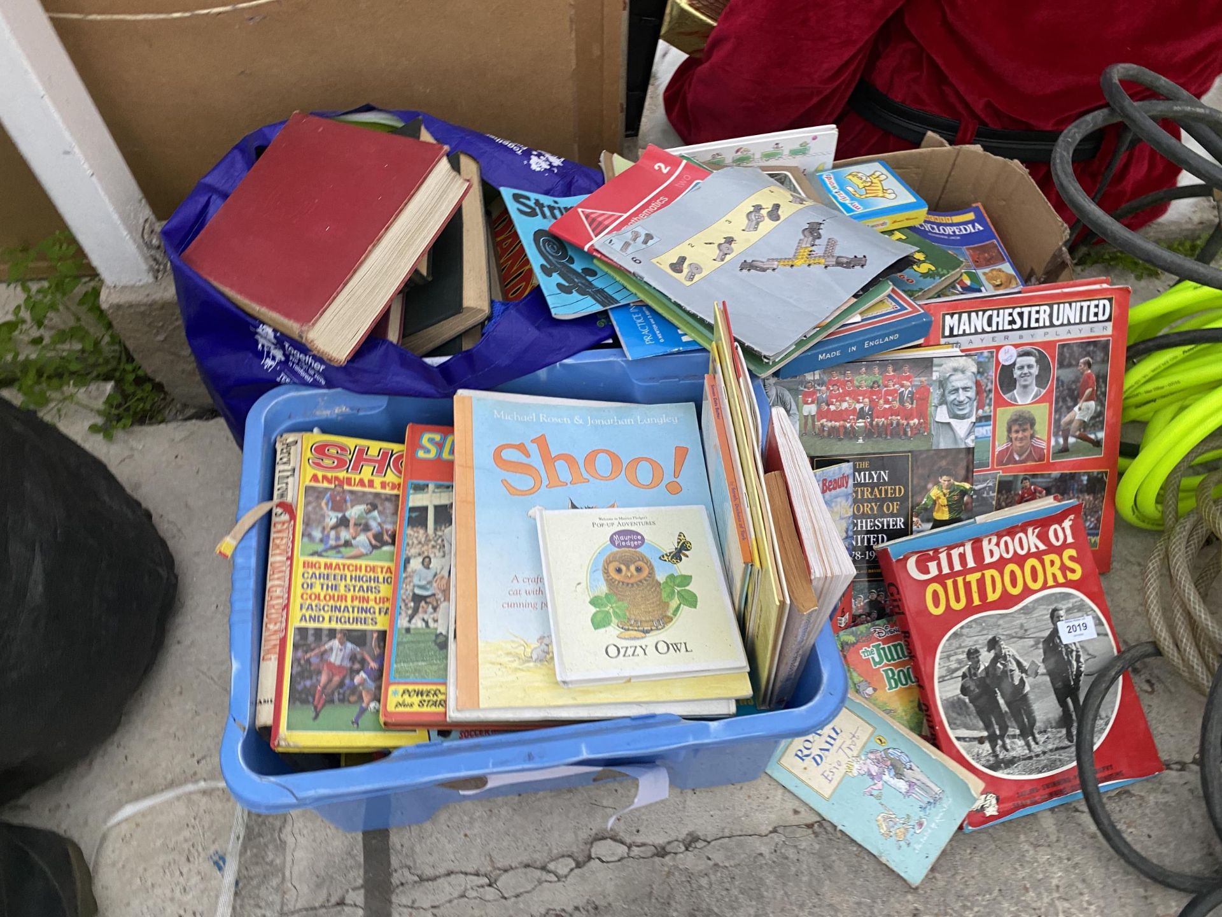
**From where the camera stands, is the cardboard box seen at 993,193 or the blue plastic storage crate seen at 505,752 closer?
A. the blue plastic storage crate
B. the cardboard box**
A

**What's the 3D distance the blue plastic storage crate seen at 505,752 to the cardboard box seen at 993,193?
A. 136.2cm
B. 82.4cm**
B

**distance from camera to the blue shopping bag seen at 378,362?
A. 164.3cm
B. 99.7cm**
B

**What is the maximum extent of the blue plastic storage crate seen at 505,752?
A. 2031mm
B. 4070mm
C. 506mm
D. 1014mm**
C

